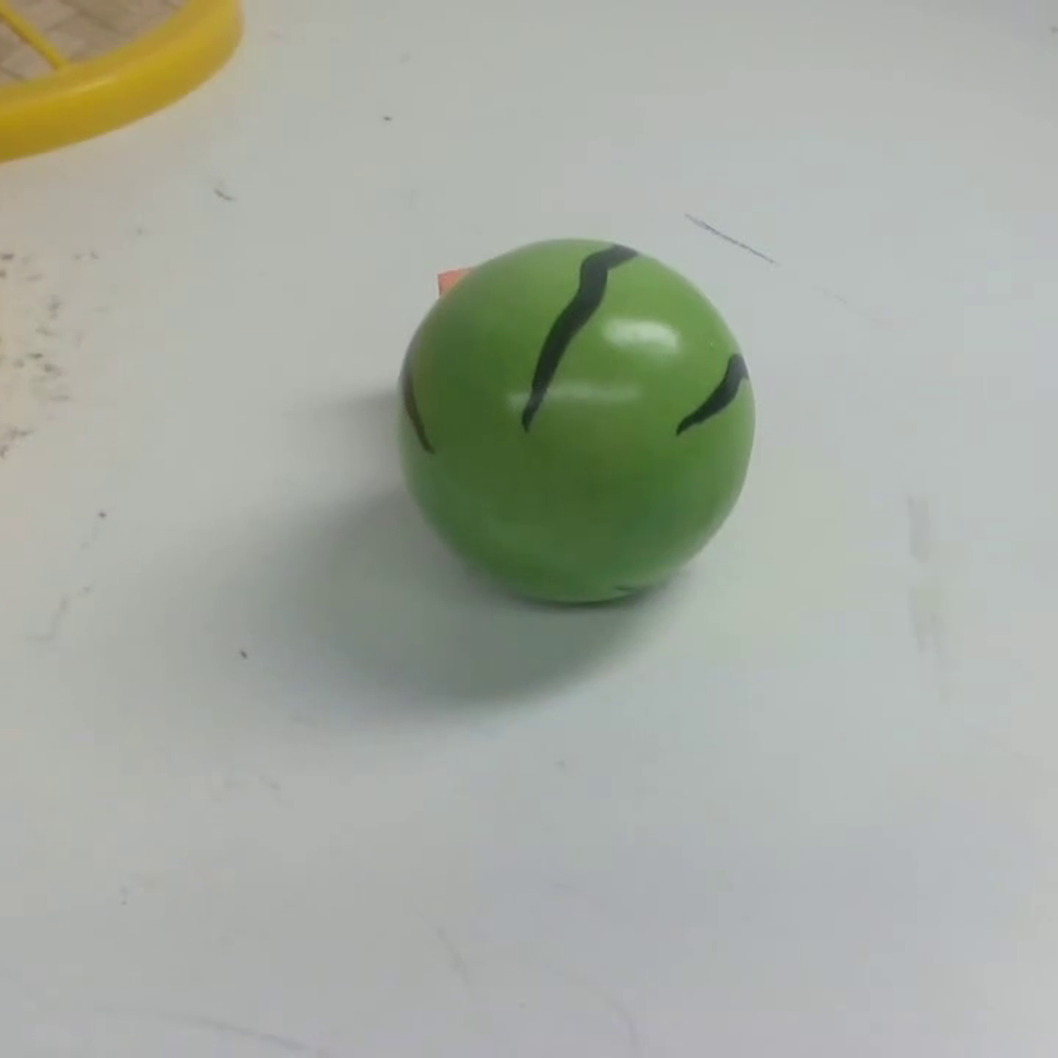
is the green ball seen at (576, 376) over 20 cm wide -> No
